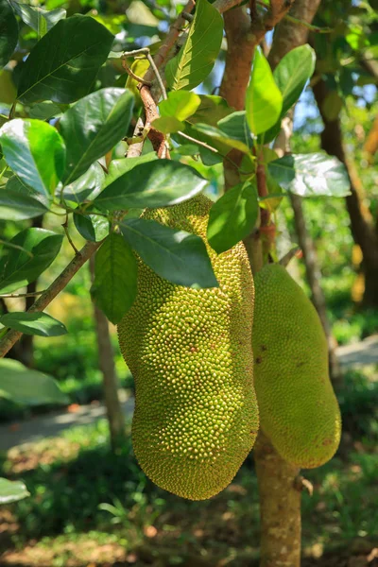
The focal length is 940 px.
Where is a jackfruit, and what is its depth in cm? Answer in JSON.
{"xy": [192, 368], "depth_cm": 139.3}
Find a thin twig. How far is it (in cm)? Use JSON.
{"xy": [153, 68], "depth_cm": 130.3}
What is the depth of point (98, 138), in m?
1.092
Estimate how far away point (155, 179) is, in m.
1.105
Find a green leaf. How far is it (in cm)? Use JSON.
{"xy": [151, 186], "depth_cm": 110.2}
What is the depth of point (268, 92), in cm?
110.0
